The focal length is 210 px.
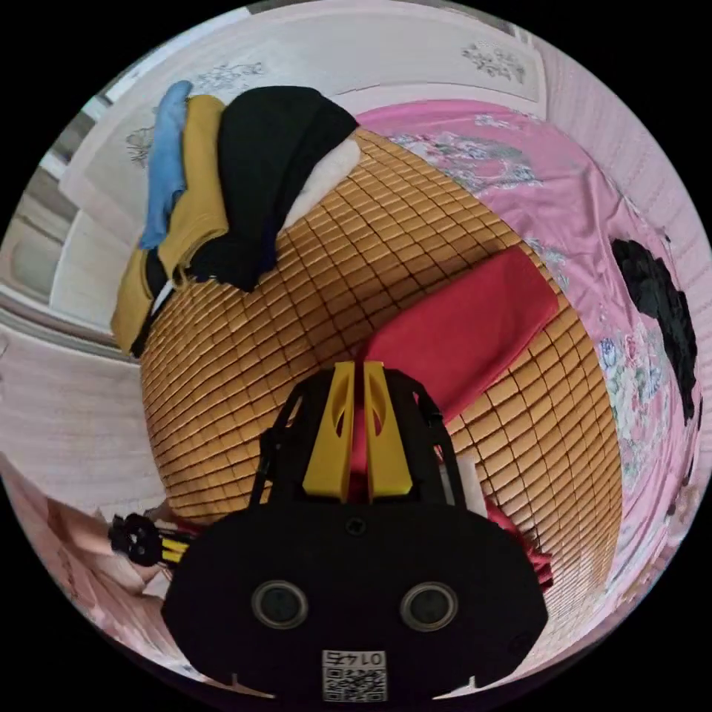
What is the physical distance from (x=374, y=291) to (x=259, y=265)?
0.196 m

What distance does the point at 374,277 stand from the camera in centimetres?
29.2

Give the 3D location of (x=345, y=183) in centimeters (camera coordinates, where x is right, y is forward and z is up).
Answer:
(-2.3, 33.7, 37.2)

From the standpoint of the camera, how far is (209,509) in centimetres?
28.7

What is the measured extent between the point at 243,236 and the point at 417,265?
0.870 ft

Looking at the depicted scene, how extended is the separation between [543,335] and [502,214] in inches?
9.36

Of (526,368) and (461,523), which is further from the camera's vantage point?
(526,368)

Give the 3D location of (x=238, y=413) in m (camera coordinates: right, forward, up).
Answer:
(-0.194, 0.304, -0.082)

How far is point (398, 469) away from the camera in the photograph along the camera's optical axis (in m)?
0.064

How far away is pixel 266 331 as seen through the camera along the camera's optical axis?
0.315 m

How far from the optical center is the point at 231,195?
0.205m

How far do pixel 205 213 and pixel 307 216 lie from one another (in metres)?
0.199

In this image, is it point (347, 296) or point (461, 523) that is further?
point (347, 296)

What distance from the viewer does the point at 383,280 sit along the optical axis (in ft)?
0.944

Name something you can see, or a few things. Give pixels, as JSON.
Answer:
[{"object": "dark garment", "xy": [661, 312]}, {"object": "pink floral sheet", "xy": [541, 186]}]

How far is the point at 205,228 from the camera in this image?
8.18 inches

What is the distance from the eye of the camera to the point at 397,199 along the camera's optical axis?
0.310 m
